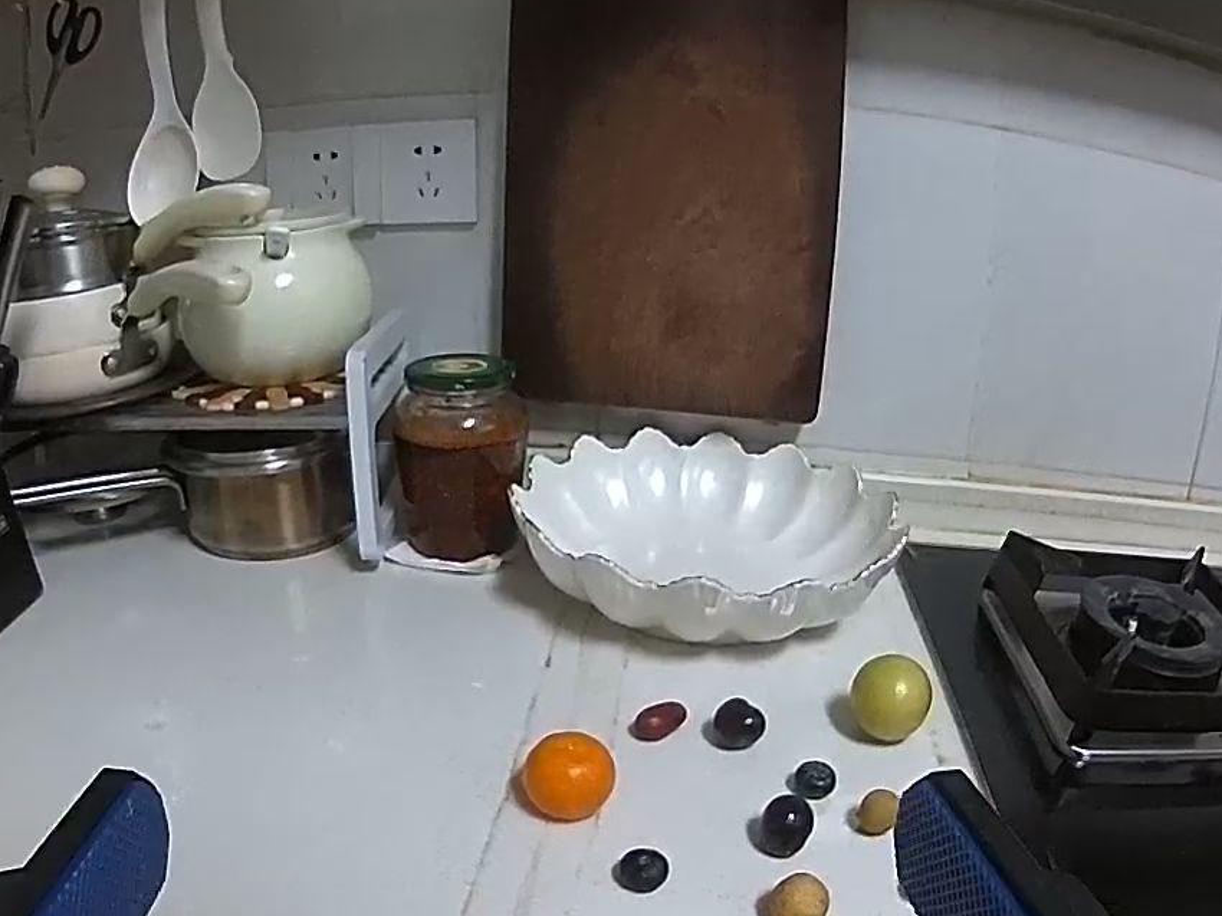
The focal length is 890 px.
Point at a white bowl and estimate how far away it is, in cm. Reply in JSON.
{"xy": [703, 542], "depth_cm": 69.9}
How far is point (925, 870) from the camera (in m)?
0.099
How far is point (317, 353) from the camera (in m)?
0.651
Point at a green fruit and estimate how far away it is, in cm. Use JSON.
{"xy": [887, 686], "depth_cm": 45.1}
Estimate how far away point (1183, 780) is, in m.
0.398
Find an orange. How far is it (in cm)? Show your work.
Location: (568, 770)
Edges: (519, 776), (614, 776)
Size in the image = 614 − 519 = 95 px
Actual size ≈ 4.6 cm
Distance from the camera = focal length × actual size ÷ size in the image = 890 × 4.6 ÷ 95 = 43.1 cm
